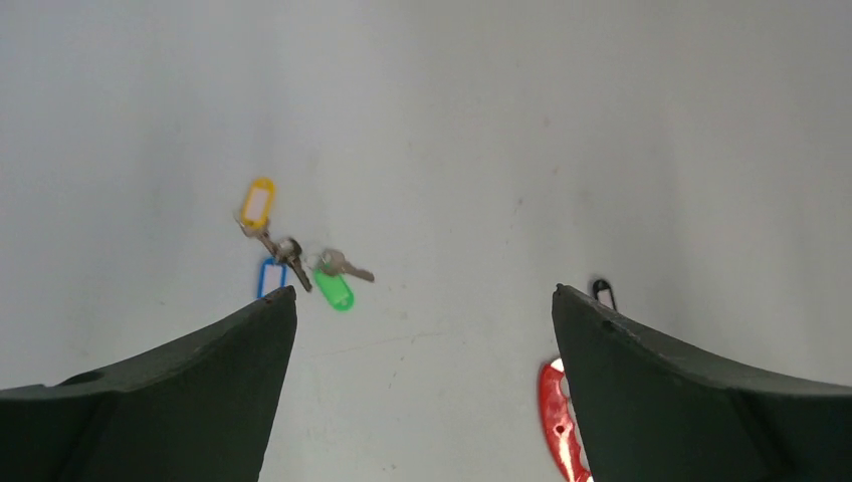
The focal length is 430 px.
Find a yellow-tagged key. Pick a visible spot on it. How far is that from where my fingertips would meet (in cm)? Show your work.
Where the fingertips would meet: at (424, 297), depth ≈ 14.9 cm
Yellow-tagged key: at (261, 191), depth ≈ 40.1 cm
Forward = object depth - fingertip depth = 40.1 - 14.9 = 25.2 cm
Right of the fingertips ≈ -15.4 cm
Down from the fingertips ≈ -6.6 cm
Distance = √(forward² + right² + down²) = √(25.2² + (-15.4)² + (-6.6)²) = 30.3 cm
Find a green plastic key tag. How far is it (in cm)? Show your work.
Position in the image: (333, 285)
Edge pixels: (325, 274), (348, 308)
Size in the image = √((348 - 325)² + (308 - 274)²) = 41 px
Real size ≈ 3.8 cm
Depth = focal length × real size / size in the image = 430 × 3.8 / 41 = 39.9 cm
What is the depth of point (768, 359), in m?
0.421
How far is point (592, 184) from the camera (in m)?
0.424
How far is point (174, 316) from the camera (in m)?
0.388
